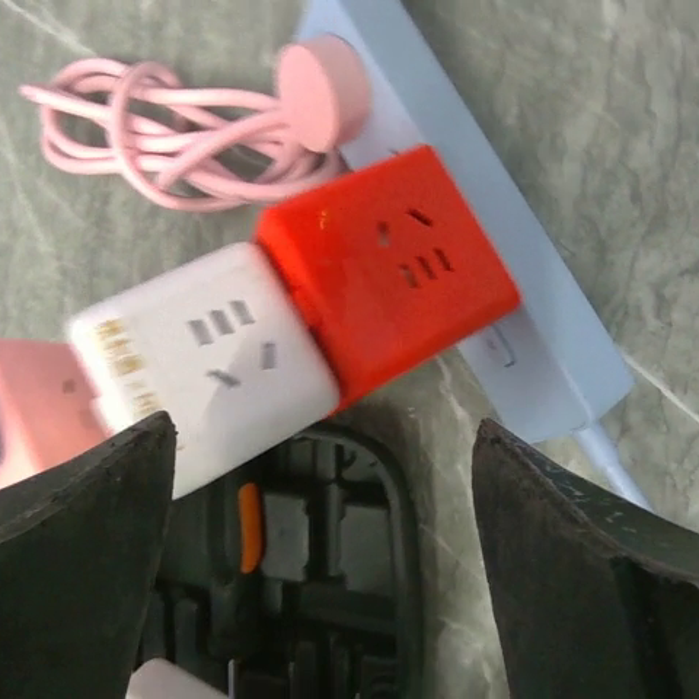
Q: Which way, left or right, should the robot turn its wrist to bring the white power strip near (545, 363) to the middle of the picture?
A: right
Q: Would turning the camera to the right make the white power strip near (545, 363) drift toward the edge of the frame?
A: no
